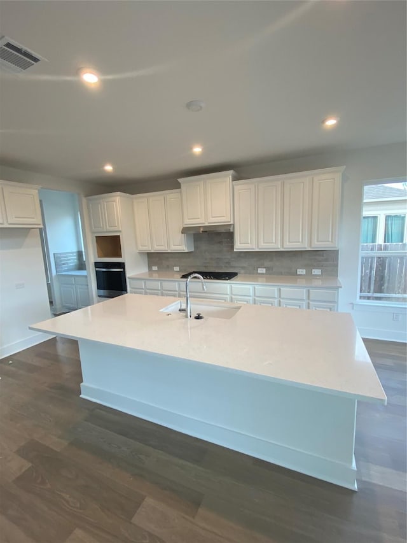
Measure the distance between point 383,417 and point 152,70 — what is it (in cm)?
326

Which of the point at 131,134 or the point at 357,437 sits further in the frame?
the point at 131,134

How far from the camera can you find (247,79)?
170 centimetres

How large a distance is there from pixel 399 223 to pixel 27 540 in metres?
4.82

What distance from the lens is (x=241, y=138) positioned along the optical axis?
278cm

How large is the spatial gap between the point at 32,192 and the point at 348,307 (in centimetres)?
498

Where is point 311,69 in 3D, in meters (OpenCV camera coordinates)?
(0.73, -1.36, 1.62)

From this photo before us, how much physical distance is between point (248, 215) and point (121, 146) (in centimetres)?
201

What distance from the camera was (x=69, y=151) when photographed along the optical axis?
9.78 ft

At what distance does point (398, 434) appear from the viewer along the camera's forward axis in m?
1.92

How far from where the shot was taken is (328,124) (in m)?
2.48

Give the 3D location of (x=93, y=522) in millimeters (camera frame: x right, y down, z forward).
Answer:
(-628, 1434, 1377)

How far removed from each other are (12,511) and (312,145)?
4360mm

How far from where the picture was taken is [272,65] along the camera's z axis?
5.16 feet

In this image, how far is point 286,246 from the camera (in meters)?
3.67

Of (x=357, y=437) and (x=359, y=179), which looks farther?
(x=359, y=179)

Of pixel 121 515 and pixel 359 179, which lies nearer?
pixel 121 515

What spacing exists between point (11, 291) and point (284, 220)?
419cm

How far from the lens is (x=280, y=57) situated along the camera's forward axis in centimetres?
151

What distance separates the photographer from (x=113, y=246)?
16.7ft

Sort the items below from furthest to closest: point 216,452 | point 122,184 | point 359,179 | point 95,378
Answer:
point 122,184 > point 359,179 > point 95,378 > point 216,452

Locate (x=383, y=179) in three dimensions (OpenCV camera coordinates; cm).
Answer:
(249, -127, 334)

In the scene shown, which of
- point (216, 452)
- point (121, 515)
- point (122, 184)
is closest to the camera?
point (121, 515)
